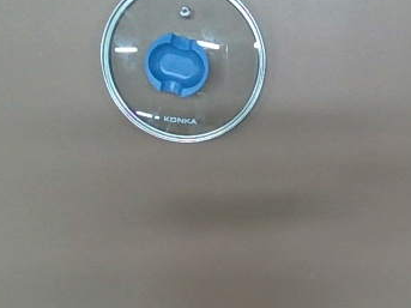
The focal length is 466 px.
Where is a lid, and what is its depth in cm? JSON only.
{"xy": [182, 58], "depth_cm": 45.1}
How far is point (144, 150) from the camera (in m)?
0.518
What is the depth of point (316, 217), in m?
0.549
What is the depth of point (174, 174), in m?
0.527
